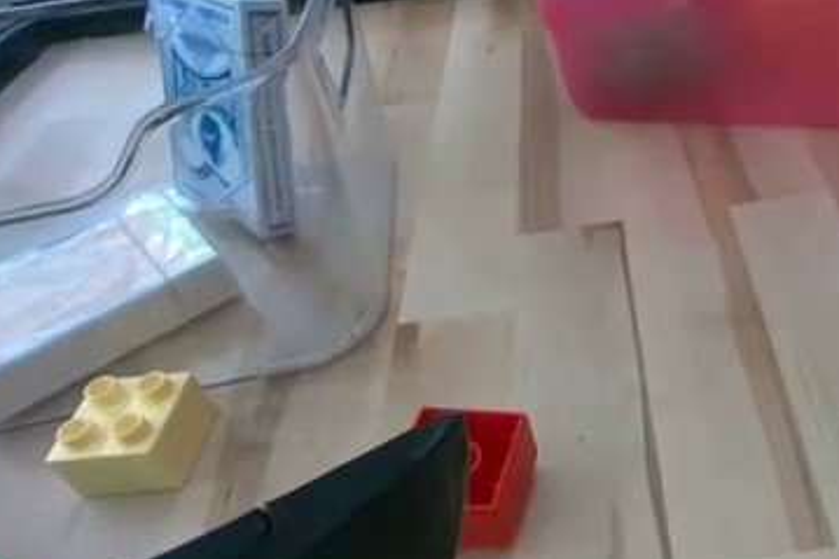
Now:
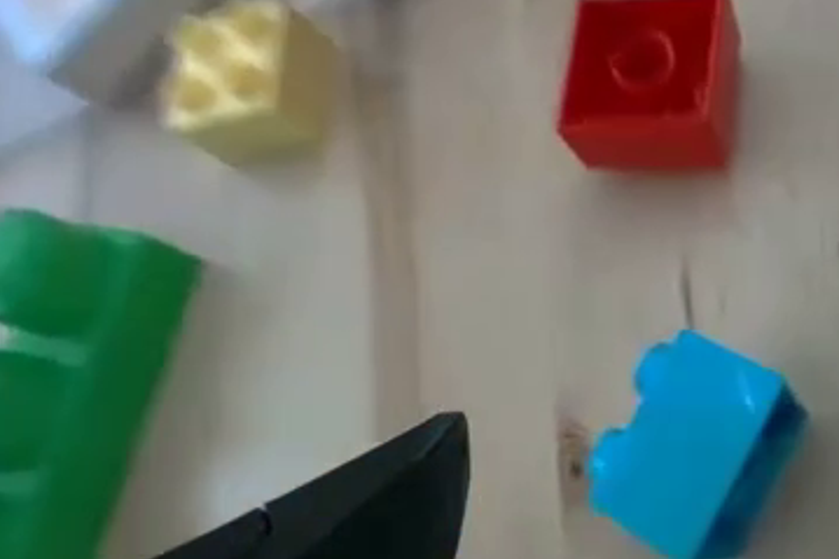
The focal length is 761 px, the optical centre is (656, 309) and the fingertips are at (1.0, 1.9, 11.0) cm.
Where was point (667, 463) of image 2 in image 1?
out of view
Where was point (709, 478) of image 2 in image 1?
out of view
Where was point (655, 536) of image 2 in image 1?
out of view
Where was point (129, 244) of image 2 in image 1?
out of view
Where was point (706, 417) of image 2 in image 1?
out of view
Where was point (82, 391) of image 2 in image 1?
out of view
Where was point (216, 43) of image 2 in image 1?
[119, 398]
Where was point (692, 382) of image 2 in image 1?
out of view
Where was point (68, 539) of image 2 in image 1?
out of view
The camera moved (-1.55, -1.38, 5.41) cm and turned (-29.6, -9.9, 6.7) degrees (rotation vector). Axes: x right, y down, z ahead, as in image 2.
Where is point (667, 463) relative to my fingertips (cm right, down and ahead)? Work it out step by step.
Same point in image 1: out of view, so can't triangulate
Depth by eye ≈ 11.2 cm
Right of the camera = (x - centre x) * depth / focal length = (667 - 656) * 11.2 / 761 = 0.2 cm
Down from the camera = (y - centre y) * depth / focal length = (463 - 309) * 11.2 / 761 = 2.3 cm
From the fingertips = (right, down, depth) - fingertips = (0.2, 2.3, 11.2) - (1.0, 1.9, 11.0) = (-0.8, 0.4, 0.2) cm
Between the fingers? yes
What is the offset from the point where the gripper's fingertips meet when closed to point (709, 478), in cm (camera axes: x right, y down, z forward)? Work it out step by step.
Same point in image 1: out of view, so can't triangulate
Depth by eye ≈ 10.9 cm
Right of the camera = (x - centre x) * depth / focal length = (709 - 656) * 10.9 / 761 = 0.8 cm
Down from the camera = (y - centre y) * depth / focal length = (478 - 309) * 10.9 / 761 = 2.4 cm
From the fingertips = (right, down, depth) - fingertips = (0.8, 2.4, 10.9) - (1.0, 1.9, 11.0) = (-0.2, 0.5, -0.1) cm
Between the fingers? yes
